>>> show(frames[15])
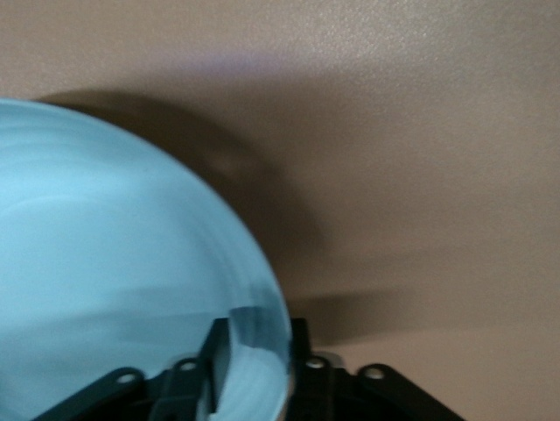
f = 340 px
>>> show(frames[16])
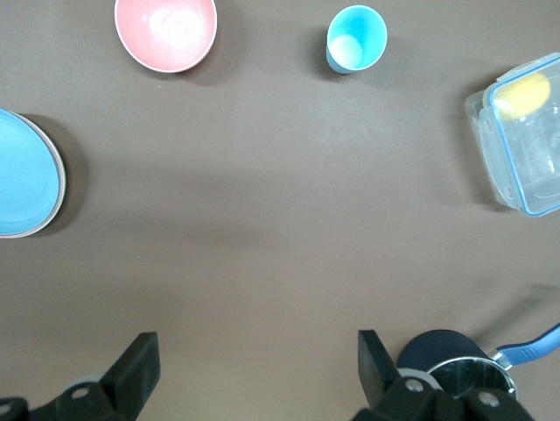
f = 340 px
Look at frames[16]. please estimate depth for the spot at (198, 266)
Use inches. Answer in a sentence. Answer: The spot at (198, 266) lies at roughly 22.6 in from the camera.
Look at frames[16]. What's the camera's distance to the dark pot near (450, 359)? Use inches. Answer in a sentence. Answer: The camera's distance to the dark pot near (450, 359) comes out to 20.5 in.
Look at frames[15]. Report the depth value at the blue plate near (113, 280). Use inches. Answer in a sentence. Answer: From the lens, the blue plate near (113, 280) is about 5.7 in away.
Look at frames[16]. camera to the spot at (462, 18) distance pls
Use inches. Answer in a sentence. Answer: From where the picture was taken, the spot at (462, 18) is about 19.6 in away.
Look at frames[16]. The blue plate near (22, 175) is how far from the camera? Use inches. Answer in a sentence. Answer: Seen from the camera, the blue plate near (22, 175) lies at a depth of 20.7 in.
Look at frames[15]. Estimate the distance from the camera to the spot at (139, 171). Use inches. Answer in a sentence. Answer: From where the picture was taken, the spot at (139, 171) is about 5.0 in away.
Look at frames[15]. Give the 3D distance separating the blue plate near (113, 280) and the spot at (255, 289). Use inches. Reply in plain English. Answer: Straight-line distance, the blue plate near (113, 280) to the spot at (255, 289): 2.5 in.
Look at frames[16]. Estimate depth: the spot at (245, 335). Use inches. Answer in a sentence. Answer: The range from the camera to the spot at (245, 335) is 23.7 in.
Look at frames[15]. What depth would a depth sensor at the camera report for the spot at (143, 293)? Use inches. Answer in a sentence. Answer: The z-distance from the camera to the spot at (143, 293) is 5.8 in.
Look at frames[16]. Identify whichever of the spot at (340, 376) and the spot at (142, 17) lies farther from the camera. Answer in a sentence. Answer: Comparing the spot at (142, 17) and the spot at (340, 376), the more distant object is the spot at (340, 376).
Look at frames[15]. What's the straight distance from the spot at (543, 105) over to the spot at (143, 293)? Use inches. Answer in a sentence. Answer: The spot at (543, 105) and the spot at (143, 293) sit about 6.8 in from each other.
